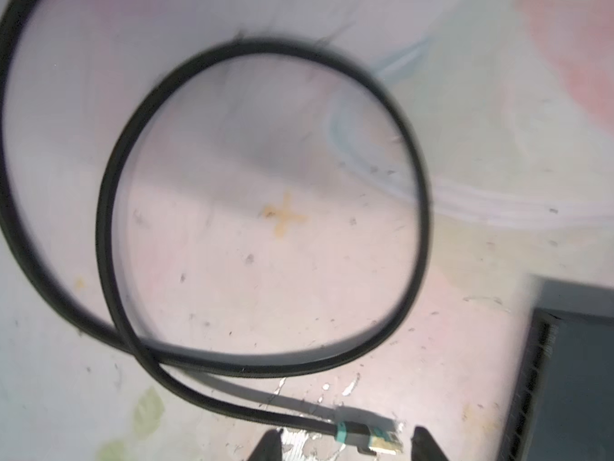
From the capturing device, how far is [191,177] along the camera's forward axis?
17.5 centimetres

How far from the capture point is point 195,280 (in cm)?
17.8

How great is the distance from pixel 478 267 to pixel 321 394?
12.4cm

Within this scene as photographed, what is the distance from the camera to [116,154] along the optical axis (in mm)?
174

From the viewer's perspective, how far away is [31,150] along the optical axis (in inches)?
6.88

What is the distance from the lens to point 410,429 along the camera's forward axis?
18.4 centimetres

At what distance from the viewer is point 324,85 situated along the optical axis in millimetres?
172

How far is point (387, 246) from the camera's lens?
0.18 meters

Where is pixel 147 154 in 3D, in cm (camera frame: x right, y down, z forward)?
(-8.1, -3.5, 17.5)

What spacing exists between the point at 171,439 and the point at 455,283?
194mm

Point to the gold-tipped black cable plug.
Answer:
[379,440]

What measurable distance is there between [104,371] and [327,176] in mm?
163

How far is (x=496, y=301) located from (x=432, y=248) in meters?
0.06

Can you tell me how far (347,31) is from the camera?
0.17 m

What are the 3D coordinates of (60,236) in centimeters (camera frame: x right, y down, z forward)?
(-12.7, 0.4, 17.7)
